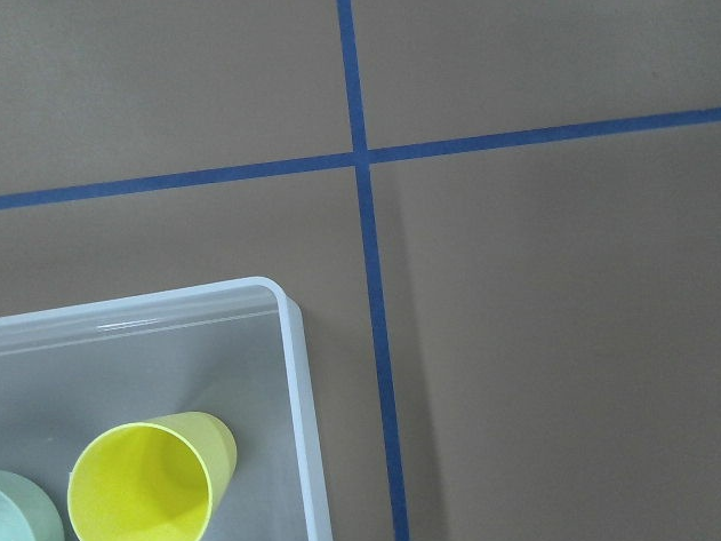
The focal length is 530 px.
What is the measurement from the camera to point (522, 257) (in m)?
0.357

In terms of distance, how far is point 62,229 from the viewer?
1.215 ft

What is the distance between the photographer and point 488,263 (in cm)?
35.7

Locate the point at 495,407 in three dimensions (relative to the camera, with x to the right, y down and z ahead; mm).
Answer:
(89, 91, 351)

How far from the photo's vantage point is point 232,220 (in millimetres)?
366

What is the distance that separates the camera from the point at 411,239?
36.0 cm

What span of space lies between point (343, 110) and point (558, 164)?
150mm

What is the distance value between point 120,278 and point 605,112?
350mm

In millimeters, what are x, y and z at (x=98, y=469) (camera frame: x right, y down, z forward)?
(-143, 109, 290)

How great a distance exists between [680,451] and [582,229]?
15.8 cm

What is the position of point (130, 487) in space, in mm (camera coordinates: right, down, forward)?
(-137, 129, 314)

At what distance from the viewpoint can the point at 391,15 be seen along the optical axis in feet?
1.215

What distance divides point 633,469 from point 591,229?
0.524 feet

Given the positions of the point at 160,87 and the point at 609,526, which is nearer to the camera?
the point at 609,526

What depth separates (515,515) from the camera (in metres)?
0.346

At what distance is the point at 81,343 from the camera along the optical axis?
1.192 feet

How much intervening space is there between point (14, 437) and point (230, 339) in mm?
164

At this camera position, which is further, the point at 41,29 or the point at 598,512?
the point at 41,29

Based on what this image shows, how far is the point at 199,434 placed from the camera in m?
0.303

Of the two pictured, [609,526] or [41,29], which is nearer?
[609,526]

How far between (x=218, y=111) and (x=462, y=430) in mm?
274
